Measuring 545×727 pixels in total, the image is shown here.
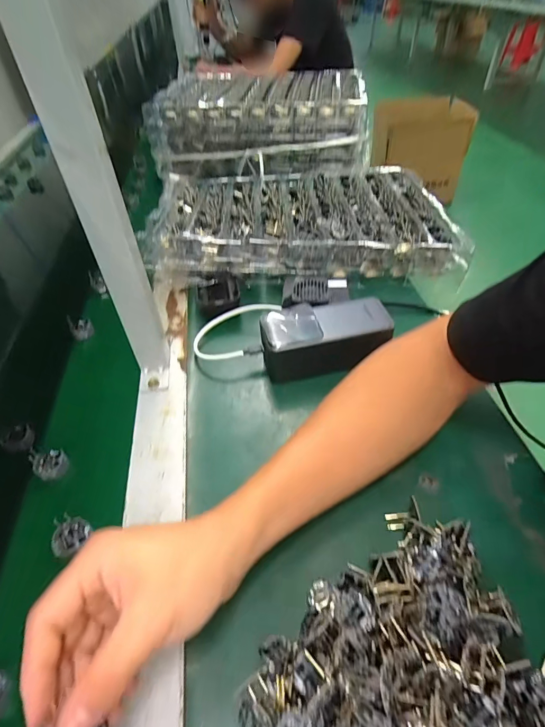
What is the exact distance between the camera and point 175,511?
317mm

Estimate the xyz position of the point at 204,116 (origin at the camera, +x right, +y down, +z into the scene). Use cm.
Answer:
(-12.6, -46.0, 73.8)

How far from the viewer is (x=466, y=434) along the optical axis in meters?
0.35

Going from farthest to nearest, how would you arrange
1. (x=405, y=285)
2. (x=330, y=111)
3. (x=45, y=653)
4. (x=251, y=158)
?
(x=251, y=158) → (x=330, y=111) → (x=405, y=285) → (x=45, y=653)

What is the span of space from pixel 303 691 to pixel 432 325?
27.2 centimetres

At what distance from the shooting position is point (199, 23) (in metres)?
1.26

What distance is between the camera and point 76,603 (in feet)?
0.69

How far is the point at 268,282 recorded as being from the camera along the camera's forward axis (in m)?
0.50

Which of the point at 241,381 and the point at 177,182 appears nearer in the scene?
the point at 241,381

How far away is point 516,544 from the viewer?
291 millimetres

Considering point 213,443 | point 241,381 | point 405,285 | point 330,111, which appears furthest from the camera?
point 330,111

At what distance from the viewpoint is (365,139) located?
72.2 cm

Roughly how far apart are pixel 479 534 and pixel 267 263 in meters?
0.35

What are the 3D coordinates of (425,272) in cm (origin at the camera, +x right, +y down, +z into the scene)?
(19.4, -11.6, 50.4)

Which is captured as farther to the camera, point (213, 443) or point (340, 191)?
point (340, 191)

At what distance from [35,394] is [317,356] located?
47.2cm

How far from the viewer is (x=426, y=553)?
0.28m

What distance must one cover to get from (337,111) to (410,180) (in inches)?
7.42

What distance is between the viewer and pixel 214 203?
57.3cm

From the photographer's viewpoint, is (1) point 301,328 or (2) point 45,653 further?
(1) point 301,328

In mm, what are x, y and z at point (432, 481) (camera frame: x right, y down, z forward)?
(131, 97, 326)

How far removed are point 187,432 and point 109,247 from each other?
0.17 metres

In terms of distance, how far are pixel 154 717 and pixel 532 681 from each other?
221 mm
